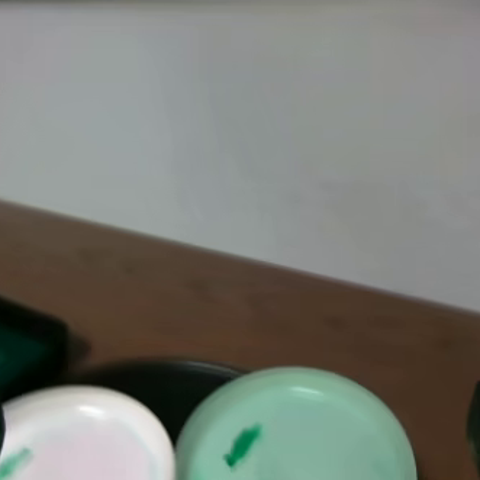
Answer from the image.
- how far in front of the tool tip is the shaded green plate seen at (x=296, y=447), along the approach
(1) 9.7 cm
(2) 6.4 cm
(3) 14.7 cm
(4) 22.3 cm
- (4) 22.3 cm
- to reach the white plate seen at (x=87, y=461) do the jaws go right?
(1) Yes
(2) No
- (2) No
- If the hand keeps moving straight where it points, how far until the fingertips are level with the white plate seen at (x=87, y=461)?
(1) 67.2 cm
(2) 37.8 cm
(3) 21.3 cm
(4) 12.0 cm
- (3) 21.3 cm
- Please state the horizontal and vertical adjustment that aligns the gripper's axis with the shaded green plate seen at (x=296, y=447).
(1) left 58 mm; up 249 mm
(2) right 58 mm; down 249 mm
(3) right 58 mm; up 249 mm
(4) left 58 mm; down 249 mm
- (2) right 58 mm; down 249 mm
